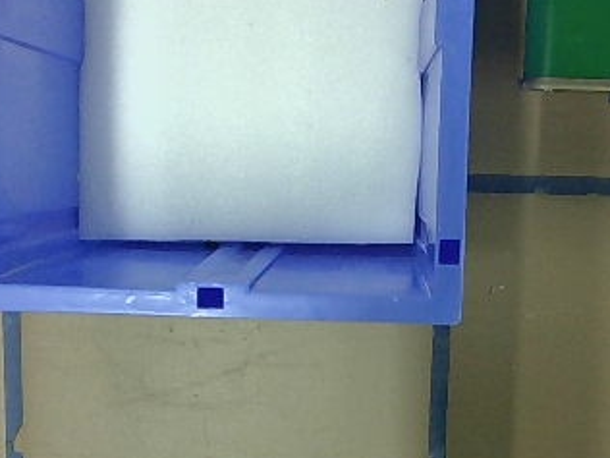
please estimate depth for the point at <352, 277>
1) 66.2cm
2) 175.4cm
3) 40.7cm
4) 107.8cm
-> 3
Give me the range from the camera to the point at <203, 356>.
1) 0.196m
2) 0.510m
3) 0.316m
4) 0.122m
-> 2
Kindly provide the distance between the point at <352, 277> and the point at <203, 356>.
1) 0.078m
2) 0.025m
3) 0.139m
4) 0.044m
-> 3
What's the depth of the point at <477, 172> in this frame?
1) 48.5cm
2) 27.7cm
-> 1
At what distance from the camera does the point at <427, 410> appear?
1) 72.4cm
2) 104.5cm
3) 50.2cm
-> 3
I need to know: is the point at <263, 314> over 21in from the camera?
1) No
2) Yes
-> 1
